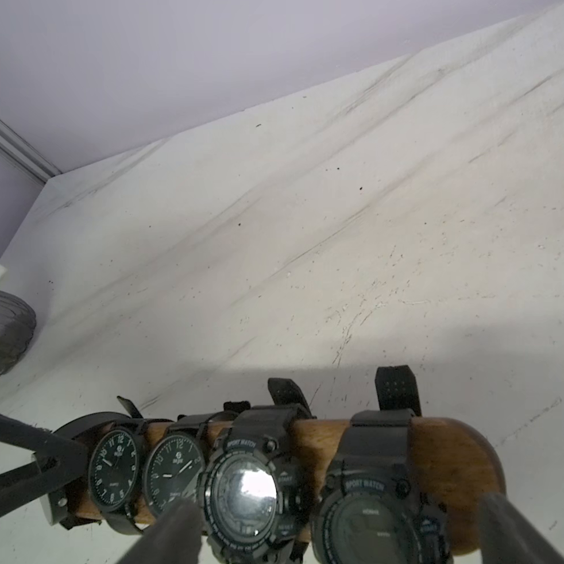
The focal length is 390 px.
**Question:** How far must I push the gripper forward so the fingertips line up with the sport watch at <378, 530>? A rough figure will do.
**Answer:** 2 cm

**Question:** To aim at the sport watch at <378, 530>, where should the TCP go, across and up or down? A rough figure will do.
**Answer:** right 1 cm, down 4 cm

